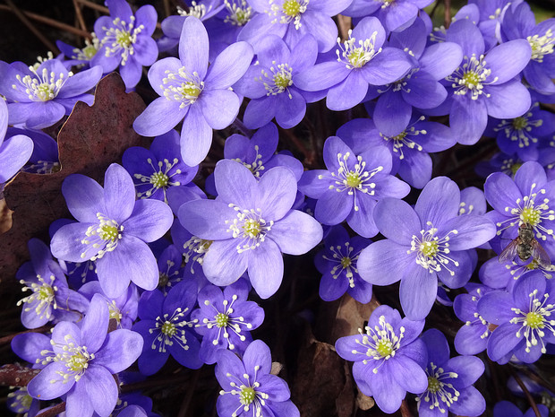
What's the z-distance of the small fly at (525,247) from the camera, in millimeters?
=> about 126 millimeters
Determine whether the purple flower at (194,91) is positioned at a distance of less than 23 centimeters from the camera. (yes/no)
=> yes
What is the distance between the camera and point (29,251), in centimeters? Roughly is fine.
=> about 14 centimeters
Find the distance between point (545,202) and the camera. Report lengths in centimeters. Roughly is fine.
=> about 13 centimeters
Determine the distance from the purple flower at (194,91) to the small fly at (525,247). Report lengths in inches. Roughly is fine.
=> about 3 inches
